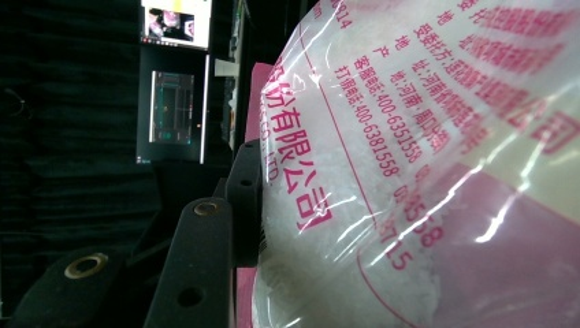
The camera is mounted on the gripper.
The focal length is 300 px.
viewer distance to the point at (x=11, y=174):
5.6 feet
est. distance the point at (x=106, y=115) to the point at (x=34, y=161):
1.6 feet
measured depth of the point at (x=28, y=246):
5.9 feet
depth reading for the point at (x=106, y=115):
5.7 feet
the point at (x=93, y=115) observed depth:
5.6 feet
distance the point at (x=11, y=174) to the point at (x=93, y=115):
1.9 feet
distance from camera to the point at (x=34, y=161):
5.6 feet
